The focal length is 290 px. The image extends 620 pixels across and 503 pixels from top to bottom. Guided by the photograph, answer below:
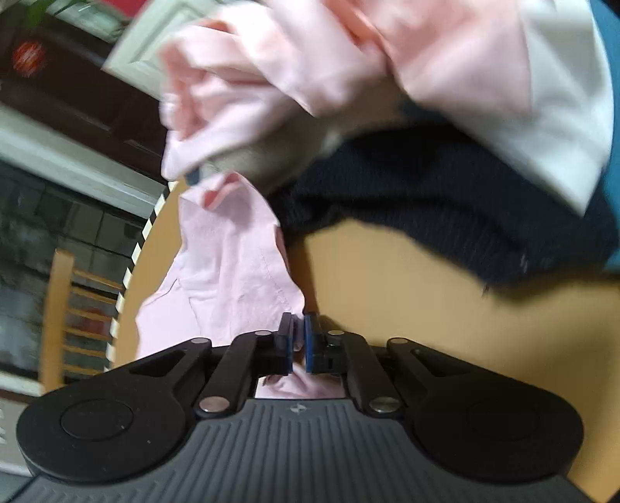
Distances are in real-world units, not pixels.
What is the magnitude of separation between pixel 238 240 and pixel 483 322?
162mm

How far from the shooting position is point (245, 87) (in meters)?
0.154

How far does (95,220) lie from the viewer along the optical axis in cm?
178.0

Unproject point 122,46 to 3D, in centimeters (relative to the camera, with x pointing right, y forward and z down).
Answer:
(-62.1, 65.3, -70.8)

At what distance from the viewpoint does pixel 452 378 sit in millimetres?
61

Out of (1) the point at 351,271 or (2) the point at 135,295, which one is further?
(2) the point at 135,295

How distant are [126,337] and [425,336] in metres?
0.420

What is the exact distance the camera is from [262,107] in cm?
15.7

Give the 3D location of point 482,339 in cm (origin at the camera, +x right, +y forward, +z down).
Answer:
(8.7, 11.6, 4.3)

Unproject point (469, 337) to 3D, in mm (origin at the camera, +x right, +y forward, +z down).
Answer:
(82, 120, 42)

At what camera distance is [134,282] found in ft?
1.332

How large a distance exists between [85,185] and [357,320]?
217.2 cm

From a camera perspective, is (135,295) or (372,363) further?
(135,295)

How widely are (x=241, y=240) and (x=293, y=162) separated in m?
0.064

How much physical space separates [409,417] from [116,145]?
2.153 metres

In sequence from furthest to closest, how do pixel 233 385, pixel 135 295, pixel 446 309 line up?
pixel 135 295 > pixel 446 309 > pixel 233 385

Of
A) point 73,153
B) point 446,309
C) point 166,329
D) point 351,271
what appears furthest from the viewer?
point 73,153

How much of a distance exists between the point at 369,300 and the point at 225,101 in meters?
0.156

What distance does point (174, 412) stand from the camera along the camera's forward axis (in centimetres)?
5.0

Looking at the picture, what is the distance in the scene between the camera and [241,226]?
19.7 cm

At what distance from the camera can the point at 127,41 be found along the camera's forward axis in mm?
646

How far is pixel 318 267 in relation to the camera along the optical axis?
19.1 centimetres

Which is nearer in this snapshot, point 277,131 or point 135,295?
point 277,131
